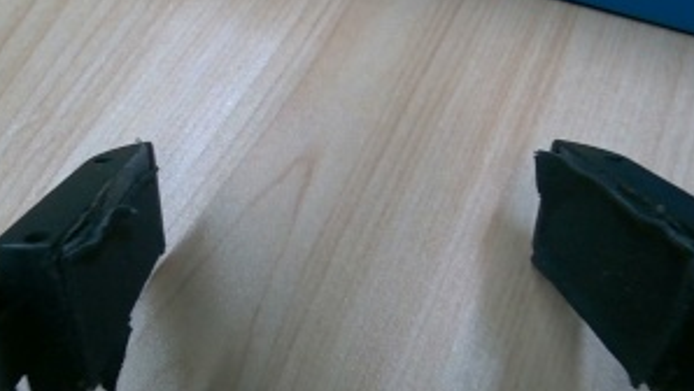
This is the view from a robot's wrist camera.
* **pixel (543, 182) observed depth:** 0.09 m
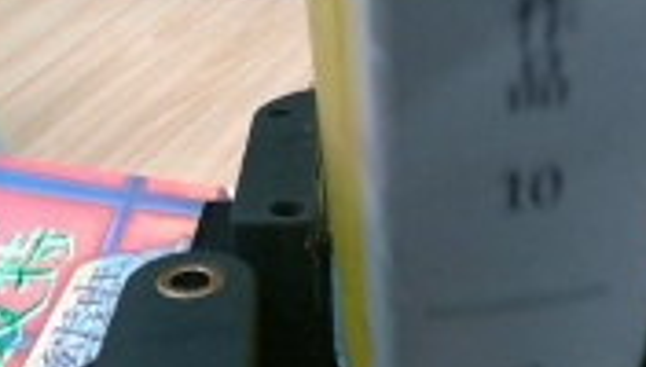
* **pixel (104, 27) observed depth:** 0.51 m
